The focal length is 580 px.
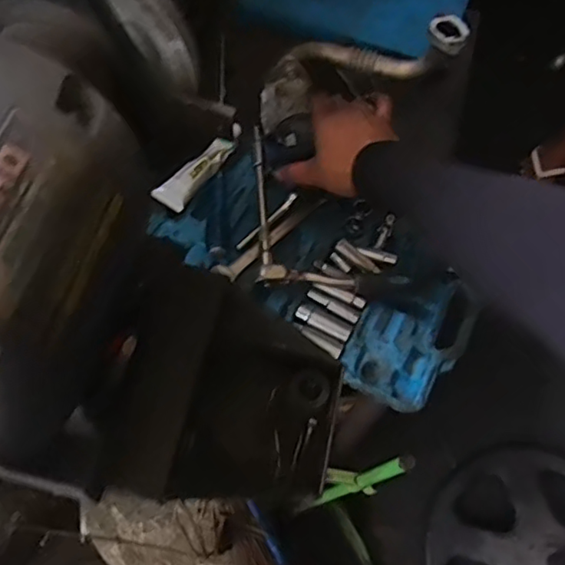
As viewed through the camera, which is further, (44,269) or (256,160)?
(256,160)

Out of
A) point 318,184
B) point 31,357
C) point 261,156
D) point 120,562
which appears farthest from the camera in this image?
point 120,562

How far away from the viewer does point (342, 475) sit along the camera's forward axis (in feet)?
2.73

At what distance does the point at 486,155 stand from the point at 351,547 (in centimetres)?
131.1

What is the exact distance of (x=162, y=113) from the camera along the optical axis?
1.066ft

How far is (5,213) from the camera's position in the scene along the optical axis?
0.21 m

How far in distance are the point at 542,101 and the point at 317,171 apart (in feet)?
4.91

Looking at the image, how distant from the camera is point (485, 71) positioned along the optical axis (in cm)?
185.3

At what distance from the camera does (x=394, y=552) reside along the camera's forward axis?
1.21 metres

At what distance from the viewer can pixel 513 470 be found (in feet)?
4.30

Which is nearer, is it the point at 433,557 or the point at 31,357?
the point at 31,357

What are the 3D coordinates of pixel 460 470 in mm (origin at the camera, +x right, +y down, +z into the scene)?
(409, 433, 1336)

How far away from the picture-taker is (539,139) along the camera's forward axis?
1.87 meters

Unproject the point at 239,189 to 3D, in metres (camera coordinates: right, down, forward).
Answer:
(-0.052, -0.115, 0.714)

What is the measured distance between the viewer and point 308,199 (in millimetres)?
709

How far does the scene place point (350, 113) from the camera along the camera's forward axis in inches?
24.85

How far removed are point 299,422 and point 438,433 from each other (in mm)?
989

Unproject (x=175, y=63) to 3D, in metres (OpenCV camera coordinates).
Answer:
(-0.056, -0.115, 0.304)

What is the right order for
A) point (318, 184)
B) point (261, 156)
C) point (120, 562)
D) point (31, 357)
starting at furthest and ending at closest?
point (120, 562) > point (261, 156) > point (318, 184) > point (31, 357)

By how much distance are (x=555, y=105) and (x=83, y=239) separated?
1900mm

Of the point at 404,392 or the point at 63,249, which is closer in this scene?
the point at 63,249

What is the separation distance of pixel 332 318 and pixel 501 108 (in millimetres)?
1503

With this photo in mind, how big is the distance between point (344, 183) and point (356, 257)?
0.10m
